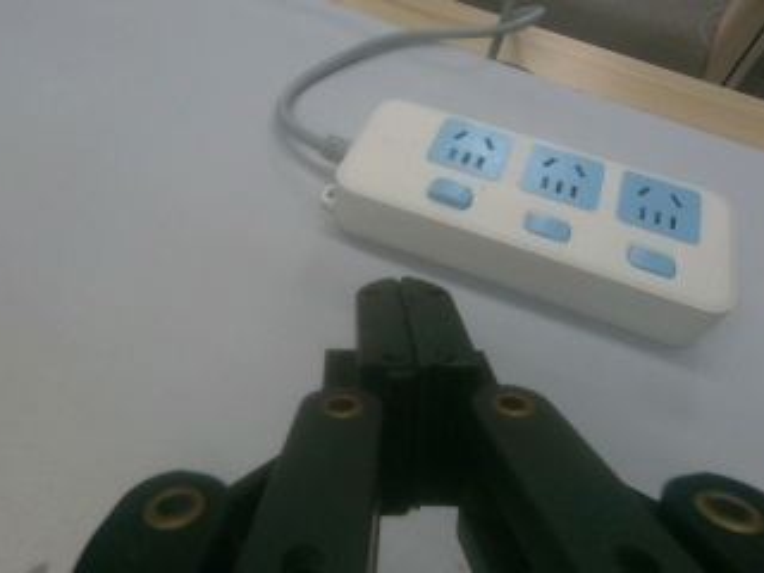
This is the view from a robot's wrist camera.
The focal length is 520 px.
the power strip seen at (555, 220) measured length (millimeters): 163
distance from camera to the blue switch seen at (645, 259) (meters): 0.204
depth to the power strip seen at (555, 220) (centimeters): 21.3
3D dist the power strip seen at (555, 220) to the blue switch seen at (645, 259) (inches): 1.5
